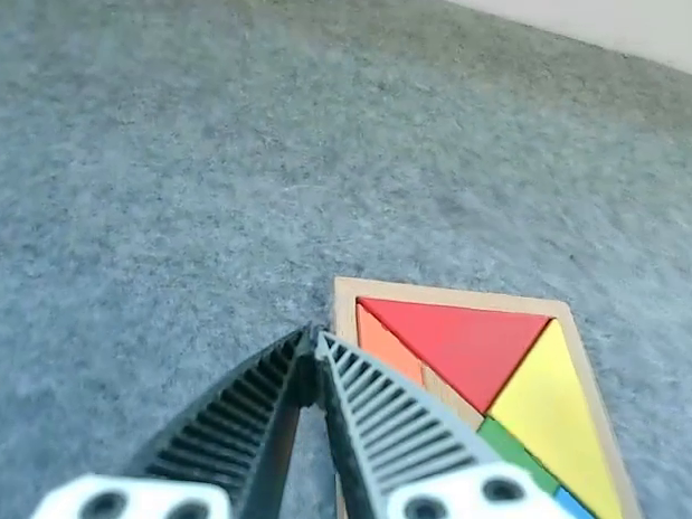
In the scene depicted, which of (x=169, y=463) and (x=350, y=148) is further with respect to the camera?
(x=350, y=148)

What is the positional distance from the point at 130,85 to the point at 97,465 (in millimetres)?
186

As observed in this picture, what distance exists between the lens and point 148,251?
0.210 m

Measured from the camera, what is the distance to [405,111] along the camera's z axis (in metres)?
0.317

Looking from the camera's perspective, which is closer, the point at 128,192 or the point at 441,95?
the point at 128,192

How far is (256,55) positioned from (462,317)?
7.80 inches

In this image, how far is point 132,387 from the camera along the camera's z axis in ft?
0.587

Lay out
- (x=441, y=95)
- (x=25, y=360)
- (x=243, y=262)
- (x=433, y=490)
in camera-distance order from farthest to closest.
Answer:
(x=441, y=95)
(x=243, y=262)
(x=25, y=360)
(x=433, y=490)

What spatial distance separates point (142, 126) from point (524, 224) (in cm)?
21.0

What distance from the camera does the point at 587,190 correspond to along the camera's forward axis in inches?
12.85

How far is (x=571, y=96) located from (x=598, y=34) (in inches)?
4.35

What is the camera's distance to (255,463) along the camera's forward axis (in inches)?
3.34

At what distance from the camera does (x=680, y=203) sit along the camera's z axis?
1.152 feet

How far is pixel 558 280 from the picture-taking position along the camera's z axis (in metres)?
0.272

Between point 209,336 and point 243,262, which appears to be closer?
point 209,336

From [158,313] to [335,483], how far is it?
0.092m

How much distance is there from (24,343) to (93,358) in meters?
0.023

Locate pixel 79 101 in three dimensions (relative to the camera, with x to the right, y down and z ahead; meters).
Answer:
(-0.128, -0.076, 0.244)

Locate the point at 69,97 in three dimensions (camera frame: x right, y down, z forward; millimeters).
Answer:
(-133, -78, 244)

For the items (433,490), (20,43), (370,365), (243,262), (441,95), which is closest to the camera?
(433,490)

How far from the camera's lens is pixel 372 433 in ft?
0.297

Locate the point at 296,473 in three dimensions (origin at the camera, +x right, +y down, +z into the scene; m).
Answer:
(-0.017, 0.075, 0.178)

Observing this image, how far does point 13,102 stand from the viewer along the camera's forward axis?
233mm
